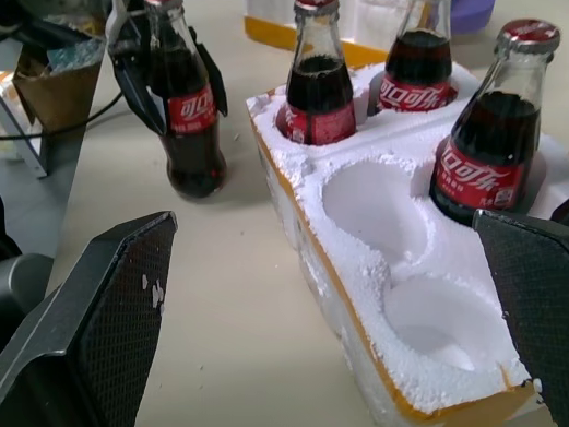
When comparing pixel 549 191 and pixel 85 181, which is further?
pixel 85 181

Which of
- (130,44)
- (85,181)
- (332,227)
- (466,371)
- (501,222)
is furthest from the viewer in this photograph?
(85,181)

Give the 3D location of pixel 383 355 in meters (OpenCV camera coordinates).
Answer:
(0.044, 0.063, 0.196)

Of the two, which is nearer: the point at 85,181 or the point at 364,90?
the point at 364,90

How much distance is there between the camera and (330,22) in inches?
10.70

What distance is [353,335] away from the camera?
0.769 feet

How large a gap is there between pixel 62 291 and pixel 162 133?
11.67 inches

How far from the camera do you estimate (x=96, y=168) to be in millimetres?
459

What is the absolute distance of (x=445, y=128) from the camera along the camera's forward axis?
299mm

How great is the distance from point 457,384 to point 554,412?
11.7 centimetres

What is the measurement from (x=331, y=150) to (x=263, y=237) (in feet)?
0.389

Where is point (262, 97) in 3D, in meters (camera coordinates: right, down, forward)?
(-0.017, -0.089, 0.328)

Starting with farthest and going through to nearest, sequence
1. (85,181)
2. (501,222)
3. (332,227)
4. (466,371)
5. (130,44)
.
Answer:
(85,181), (130,44), (332,227), (466,371), (501,222)

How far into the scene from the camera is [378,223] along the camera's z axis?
0.987ft

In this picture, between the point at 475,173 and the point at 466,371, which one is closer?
the point at 466,371

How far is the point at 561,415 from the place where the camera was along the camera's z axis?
2.96 inches

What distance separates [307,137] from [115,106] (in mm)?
332

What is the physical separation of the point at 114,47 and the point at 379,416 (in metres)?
0.317

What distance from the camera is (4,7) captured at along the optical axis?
371 mm

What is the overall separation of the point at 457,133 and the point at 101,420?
0.801ft

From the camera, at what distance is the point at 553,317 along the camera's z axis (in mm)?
77

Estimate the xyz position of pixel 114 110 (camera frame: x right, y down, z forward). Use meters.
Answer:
(-0.214, -0.130, 0.526)

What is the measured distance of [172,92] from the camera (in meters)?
0.326
